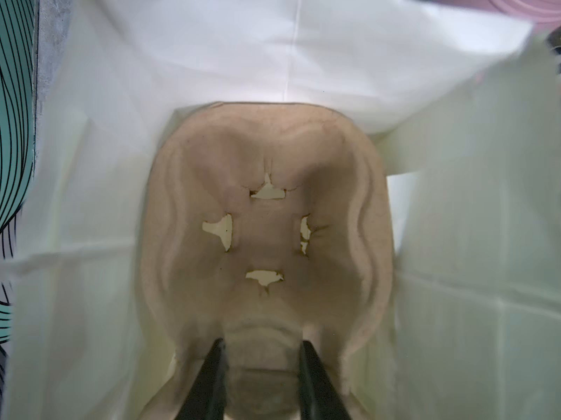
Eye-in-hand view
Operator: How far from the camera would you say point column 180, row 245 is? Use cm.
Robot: 9.2 centimeters.
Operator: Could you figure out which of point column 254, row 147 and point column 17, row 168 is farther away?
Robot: Point column 17, row 168.
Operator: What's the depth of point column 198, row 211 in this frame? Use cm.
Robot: 10.5 centimeters.
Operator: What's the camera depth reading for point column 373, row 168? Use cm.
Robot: 9.8 centimeters.
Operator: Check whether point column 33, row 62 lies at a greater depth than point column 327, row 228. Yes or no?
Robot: Yes.
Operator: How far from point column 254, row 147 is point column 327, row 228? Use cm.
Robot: 4.9 centimeters.
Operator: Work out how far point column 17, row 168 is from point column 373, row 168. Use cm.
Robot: 49.7 centimeters.
